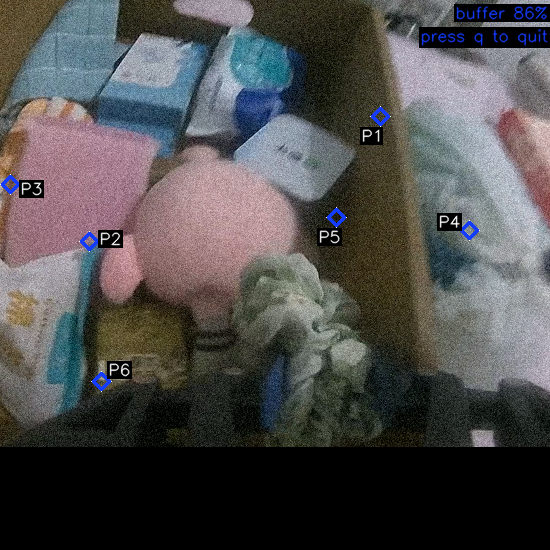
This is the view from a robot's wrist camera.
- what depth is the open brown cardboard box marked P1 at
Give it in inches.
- 9.7 inches
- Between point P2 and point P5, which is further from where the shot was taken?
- Point P5
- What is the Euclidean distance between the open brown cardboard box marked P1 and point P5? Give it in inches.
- 2.8 inches
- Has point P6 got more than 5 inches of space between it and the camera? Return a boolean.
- True
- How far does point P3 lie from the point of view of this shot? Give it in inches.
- 8.5 inches
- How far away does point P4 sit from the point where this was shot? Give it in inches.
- 9.2 inches
